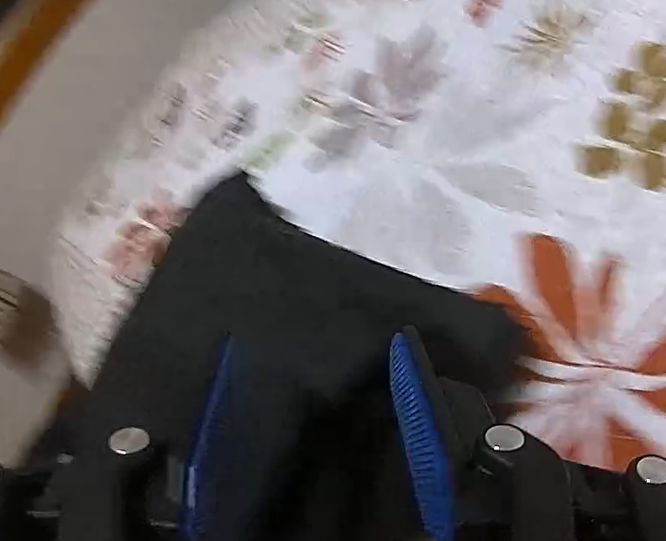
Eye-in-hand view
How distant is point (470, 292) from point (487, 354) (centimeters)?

6.7

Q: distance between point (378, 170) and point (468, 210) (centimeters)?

11.9

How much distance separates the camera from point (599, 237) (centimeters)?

21.1

